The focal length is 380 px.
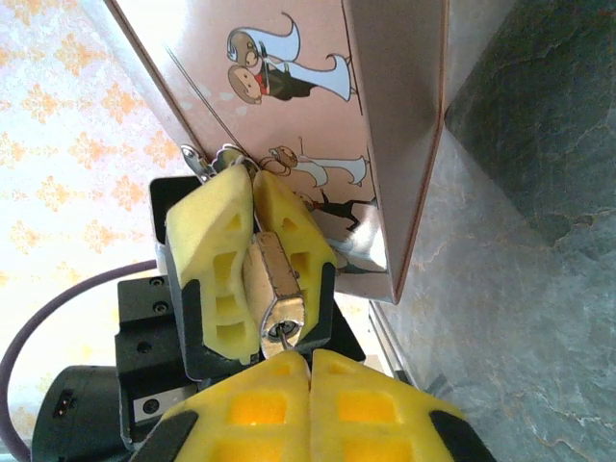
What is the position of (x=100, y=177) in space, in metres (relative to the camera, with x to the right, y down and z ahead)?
(-0.343, -0.082, 0.606)

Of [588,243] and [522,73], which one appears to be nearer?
[588,243]

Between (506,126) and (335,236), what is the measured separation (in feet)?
0.44

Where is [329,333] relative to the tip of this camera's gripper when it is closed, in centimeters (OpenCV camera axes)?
(0.6, 0.5, 5.1)

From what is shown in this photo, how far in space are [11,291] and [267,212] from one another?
0.73m

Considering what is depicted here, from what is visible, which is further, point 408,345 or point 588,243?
point 408,345

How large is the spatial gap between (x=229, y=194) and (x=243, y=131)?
2.6 centimetres

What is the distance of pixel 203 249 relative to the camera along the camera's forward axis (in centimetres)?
11.4

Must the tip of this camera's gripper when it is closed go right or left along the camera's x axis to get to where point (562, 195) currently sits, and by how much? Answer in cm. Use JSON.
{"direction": "right", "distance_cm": 11.4}

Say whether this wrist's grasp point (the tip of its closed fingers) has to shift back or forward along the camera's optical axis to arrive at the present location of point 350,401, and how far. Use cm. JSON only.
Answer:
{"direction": "back", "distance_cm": 2.4}

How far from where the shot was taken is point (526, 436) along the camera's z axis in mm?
203

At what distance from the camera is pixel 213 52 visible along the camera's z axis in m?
0.11

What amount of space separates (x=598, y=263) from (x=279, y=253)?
0.13 meters

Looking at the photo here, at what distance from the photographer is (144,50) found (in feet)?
0.39

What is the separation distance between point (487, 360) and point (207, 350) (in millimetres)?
196

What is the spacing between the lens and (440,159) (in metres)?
0.32

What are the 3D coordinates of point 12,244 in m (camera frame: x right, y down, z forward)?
(-0.503, 0.029, 0.624)

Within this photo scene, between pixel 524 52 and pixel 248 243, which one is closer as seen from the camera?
pixel 248 243

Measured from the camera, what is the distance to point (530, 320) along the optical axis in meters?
0.20

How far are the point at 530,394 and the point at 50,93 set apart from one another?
70.9 cm

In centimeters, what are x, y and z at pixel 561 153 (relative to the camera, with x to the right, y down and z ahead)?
(11.4, -3.4, 17.0)

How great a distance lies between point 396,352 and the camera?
0.48m

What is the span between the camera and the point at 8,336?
66.0 centimetres

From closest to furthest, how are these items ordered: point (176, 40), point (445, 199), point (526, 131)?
point (176, 40) → point (526, 131) → point (445, 199)

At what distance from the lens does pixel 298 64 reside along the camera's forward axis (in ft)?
0.33

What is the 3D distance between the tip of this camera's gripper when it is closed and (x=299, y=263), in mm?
45

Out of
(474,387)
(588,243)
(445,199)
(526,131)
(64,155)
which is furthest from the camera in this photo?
(64,155)
